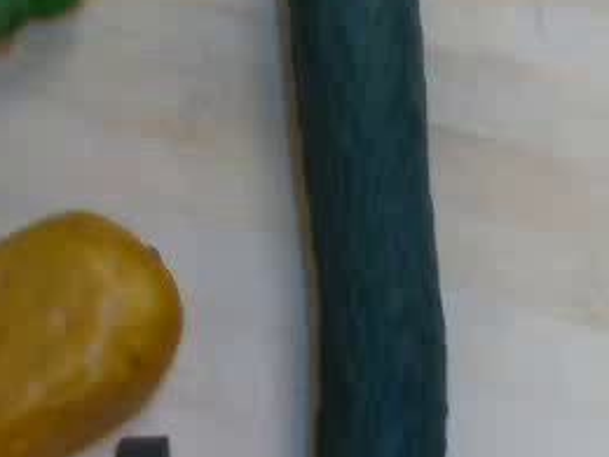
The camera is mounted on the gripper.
From the lens, point (169,333) is about 39.3 cm away.
Of point (69,387) and point (165,123), the lower depth value goes to point (69,387).
The straight-line distance between point (160,125) and point (69,387) is 10.3 cm.
